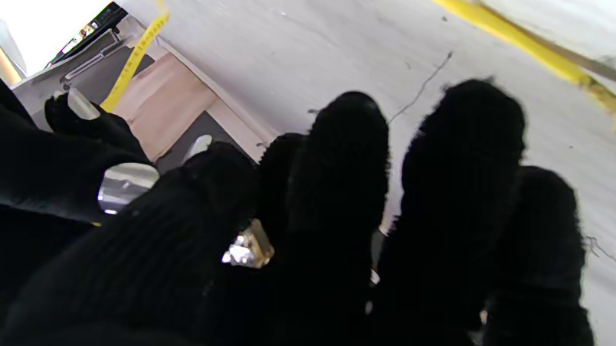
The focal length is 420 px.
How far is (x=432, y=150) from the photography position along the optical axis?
0.305 ft

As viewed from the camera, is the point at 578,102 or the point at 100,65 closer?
the point at 578,102

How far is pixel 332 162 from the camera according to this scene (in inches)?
3.60

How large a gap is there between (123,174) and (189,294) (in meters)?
0.051

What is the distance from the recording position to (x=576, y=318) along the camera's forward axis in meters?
0.109

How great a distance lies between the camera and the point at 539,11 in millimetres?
132

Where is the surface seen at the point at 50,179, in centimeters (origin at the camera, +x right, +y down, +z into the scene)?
(-6.4, 0.2, 9.9)

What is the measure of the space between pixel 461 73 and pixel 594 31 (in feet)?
0.209

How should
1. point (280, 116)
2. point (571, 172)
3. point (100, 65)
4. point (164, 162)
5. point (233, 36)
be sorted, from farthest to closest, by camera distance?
point (100, 65)
point (164, 162)
point (280, 116)
point (233, 36)
point (571, 172)

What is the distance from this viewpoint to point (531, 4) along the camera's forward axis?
0.431 ft

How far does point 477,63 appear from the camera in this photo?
17.1cm

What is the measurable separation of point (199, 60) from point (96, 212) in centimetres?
58.4

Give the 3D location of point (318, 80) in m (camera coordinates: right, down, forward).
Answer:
(0.007, -0.070, 0.321)

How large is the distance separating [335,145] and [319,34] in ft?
0.598

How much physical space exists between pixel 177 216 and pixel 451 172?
0.185 ft

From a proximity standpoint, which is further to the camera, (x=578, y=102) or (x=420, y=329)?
(x=578, y=102)

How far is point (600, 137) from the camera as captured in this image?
156mm

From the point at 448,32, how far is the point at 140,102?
79.3 cm

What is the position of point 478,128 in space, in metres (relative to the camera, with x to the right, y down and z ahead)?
(0.034, -0.009, 0.087)

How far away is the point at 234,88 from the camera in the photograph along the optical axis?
607mm

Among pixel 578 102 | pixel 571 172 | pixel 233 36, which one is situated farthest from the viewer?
pixel 233 36

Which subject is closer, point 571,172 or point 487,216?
point 487,216

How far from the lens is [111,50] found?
3.564 ft
